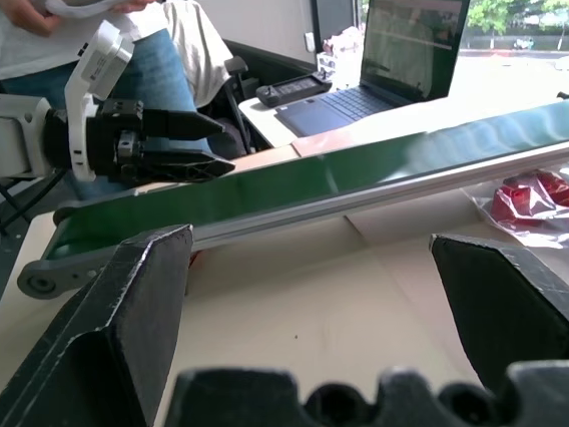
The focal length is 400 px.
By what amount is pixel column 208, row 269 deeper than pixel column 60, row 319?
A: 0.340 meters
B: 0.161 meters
A: 0.340 meters
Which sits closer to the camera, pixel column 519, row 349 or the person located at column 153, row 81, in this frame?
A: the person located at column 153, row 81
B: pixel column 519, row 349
B: pixel column 519, row 349
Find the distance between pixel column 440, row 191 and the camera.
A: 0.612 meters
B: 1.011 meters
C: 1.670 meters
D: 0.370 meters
D: 0.370 meters
